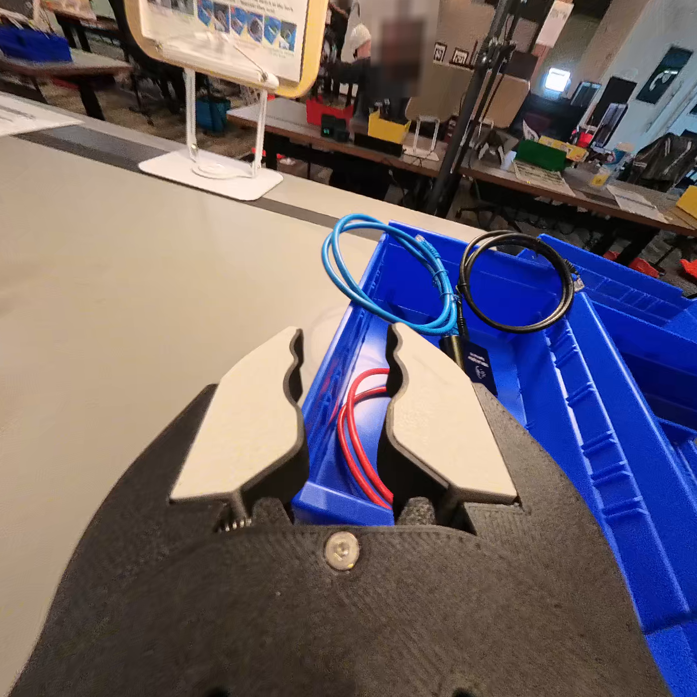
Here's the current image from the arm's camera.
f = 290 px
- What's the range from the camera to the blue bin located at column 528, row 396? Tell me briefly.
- About 0.309 metres.
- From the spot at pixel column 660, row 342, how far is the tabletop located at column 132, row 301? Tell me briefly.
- I'd say 0.611 metres.
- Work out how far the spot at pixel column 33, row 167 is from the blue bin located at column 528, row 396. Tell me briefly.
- approx 0.791 metres
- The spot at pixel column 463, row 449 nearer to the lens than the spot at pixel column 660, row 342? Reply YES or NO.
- YES.
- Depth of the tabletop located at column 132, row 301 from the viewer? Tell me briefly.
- Approximately 0.317 metres.
